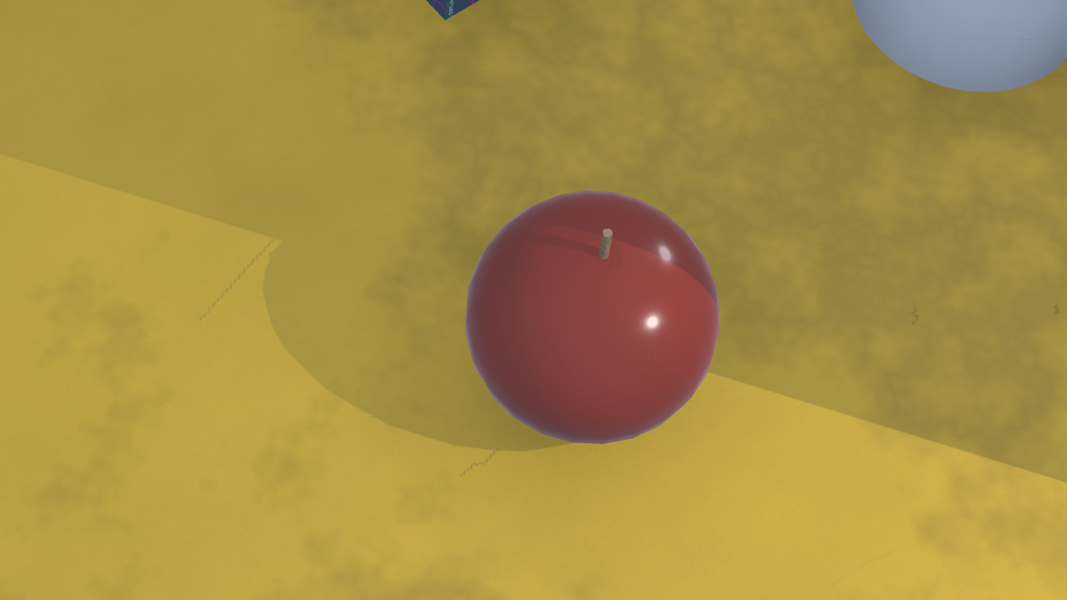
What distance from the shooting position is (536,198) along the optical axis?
0.620 m

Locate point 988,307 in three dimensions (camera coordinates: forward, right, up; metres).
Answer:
(0.611, 0.129, -0.002)

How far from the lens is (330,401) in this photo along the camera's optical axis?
58.1 centimetres

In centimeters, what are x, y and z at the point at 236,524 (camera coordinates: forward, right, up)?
(56.1, -7.7, -5.8)

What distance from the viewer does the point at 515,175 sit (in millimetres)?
623

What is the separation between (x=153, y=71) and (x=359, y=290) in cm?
9.6

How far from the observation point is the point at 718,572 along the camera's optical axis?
1.848 feet

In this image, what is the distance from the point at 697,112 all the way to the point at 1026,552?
16.2 cm

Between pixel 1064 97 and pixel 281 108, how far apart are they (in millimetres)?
235

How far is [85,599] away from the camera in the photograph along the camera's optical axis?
547 millimetres

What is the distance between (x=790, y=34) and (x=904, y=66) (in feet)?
0.116

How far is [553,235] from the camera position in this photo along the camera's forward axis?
1.781ft

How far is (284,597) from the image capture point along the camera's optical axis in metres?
0.551

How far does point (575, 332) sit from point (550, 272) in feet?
0.055

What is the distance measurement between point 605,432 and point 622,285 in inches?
1.58

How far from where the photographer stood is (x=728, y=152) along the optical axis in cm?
63.3

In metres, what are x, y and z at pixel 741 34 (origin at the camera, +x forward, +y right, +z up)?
(0.656, 0.063, 0.081)

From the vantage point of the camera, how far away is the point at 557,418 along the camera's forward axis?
54.6 cm
